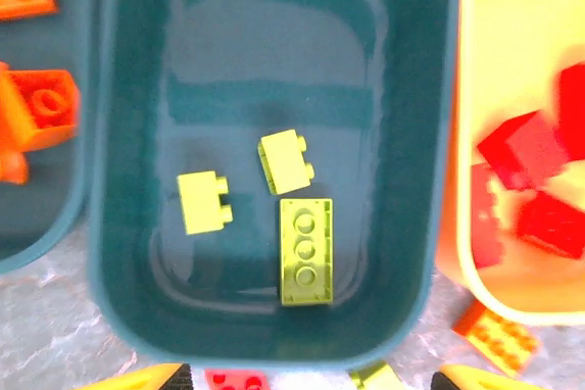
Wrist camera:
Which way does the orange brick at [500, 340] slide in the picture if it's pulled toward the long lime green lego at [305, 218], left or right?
left
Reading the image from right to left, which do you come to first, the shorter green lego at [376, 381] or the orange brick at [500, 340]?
the orange brick
